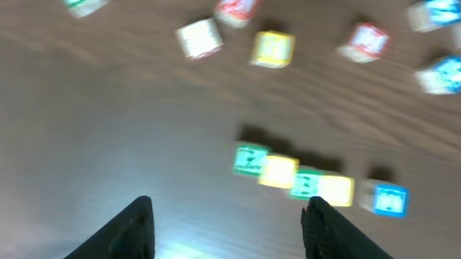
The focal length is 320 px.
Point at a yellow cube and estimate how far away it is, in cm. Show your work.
Location: (277, 176)
Edges: (274, 187), (282, 155)
Apparent size = sqrt((282 - 274)^2 + (187 - 155)^2) = 33 px
Real size: about 3.3 cm
Distance = focal length * real size / apparent size = 320 * 3.3 / 33 = 32.0 cm
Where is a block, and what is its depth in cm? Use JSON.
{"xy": [436, 13], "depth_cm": 33.7}
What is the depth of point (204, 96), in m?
0.349
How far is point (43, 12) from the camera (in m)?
0.340
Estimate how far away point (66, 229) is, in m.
0.336
